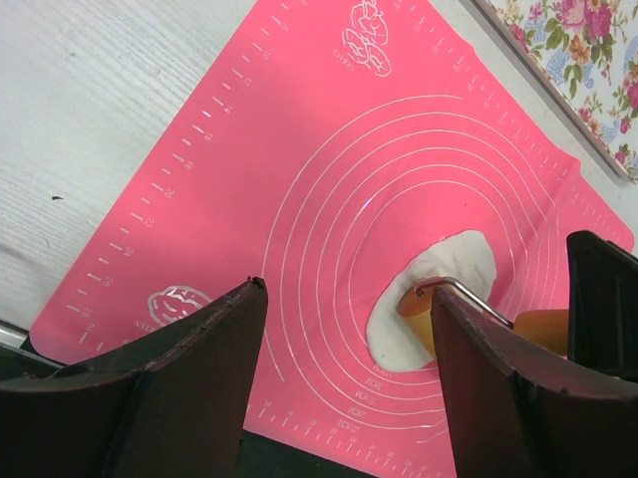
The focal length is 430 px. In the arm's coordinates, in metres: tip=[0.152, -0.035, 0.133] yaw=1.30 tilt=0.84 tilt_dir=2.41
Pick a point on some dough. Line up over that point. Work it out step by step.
Dough: pixel (459, 258)
Spot straight below the gripper: (261, 241)
Error right in the image ≈ 0.151 m
Error up in the image ≈ -0.023 m
Image right, in the arm's axes = (cos(yaw), sin(yaw)) = (cos(1.30), sin(1.30)) = (0.267, 0.964)
Image up, in the arm's axes = (-sin(yaw), cos(yaw)) = (-0.964, 0.267)
Move = error right × image right + error up × image up = 0.151 × (0.267, 0.964) + (-0.023) × (-0.964, 0.267) = (0.062, 0.139) m
Target = tip + move = (0.152, -0.035) + (0.062, 0.139) = (0.214, 0.104) m
Distance to move = √(0.062² + 0.139²) = 0.152 m
Lined up before the move (within 0.02 m)? 0.152 ≥ 0.02, so no
